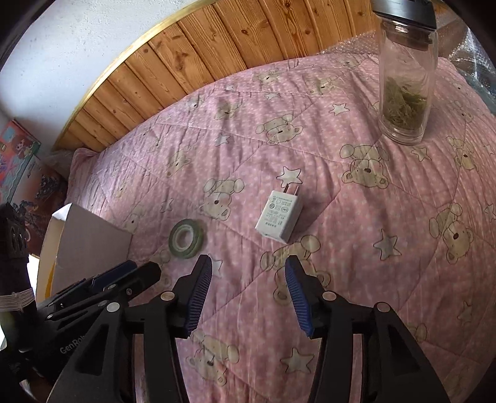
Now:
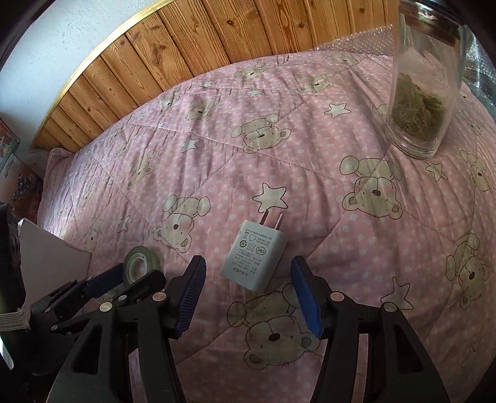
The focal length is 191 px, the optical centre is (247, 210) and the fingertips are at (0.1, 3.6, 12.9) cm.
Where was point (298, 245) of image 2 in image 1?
[310, 208]
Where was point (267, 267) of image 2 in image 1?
[289, 221]
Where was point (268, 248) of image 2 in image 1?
[290, 207]
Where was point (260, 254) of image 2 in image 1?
[284, 211]
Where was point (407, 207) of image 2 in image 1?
[392, 180]
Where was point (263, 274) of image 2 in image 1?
[287, 226]
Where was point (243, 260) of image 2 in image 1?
[272, 216]
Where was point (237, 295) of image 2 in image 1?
[268, 246]
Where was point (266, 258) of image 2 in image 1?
[289, 214]
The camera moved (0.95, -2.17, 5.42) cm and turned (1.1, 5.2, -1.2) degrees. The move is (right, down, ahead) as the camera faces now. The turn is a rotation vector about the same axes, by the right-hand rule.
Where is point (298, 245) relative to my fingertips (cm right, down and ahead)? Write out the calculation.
In image 1: (310, 208)
Lens distortion: small
Without the rotation = (310, 208) rotated by (-1.1, -5.2, 1.2) degrees = (291, 213)
Shift in y = 213 - 245 = -32 px
Pixels from centre = 213 - 210 = 3 px
Depth = (focal length · move down - pixels from centre · move ahead) / shift = (191 · (-2.17) - 3 · 5.42) / (-32) = (-414.47 - 16.26) / (-32) = -430.73 / (-32) = 13.5 cm
Right of the camera ≈ 3.7 cm
Down from the camera ≈ 2.6 cm
Offset = (right, down, depth) - fingertips = (3.7, 2.6, 13.5) - (0.1, 3.6, 12.9) = (3.6, -1.0, 0.6) cm
Would closing now pinch that exact spot? maybe
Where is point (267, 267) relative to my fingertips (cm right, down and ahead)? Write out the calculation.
In image 1: (289, 221)
Lens distortion: small
Without the rotation = (289, 221) rotated by (-1.1, -5.2, 1.2) degrees = (271, 225)
Shift in y = 225 - 267 = -42 px
Pixels from centre = 225 - 210 = 15 px
Depth = (focal length · move down - pixels from centre · move ahead) / shift = (191 · (-2.17) - 15 · 5.42) / (-42) = (-414.47 - 81.3) / (-42) = -495.77 / (-42) = 11.8 cm
Right of the camera ≈ 1.2 cm
Down from the camera ≈ 3.7 cm
Offset = (right, down, depth) - fingertips = (1.2, 3.7, 11.8) - (0.1, 3.6, 12.9) = (1.1, 0.1, -1.1) cm
Would closing now pinch that exact spot? yes
